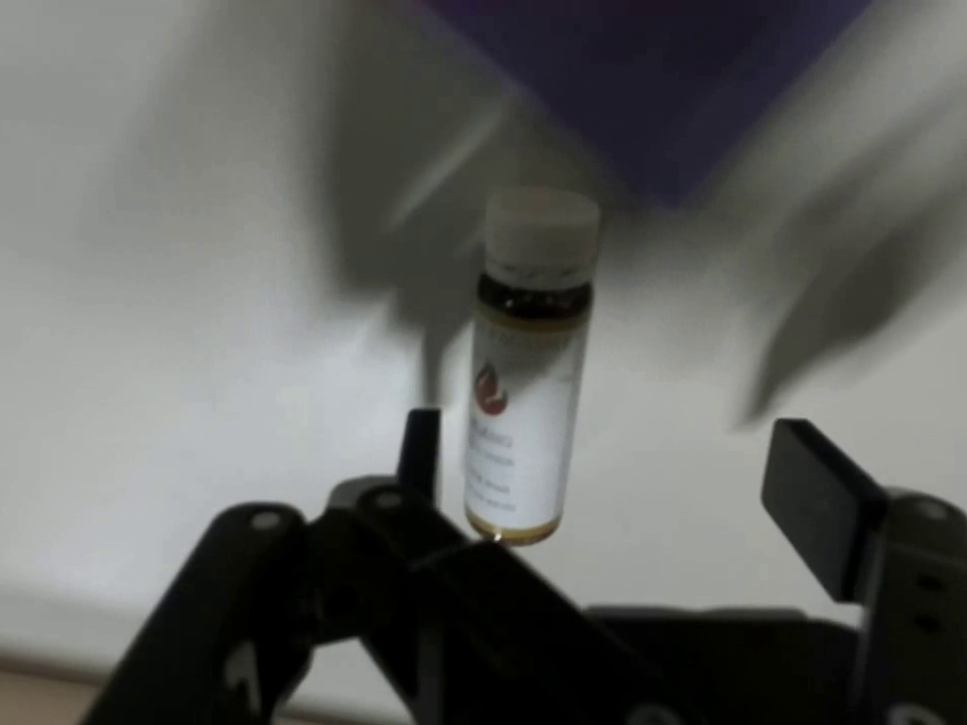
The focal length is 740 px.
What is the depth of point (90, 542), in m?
0.201
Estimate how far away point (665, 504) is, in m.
0.202
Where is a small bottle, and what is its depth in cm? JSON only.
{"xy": [524, 433], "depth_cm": 15.8}
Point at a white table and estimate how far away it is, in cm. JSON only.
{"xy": [127, 404], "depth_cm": 17.9}
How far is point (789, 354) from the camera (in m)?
0.178
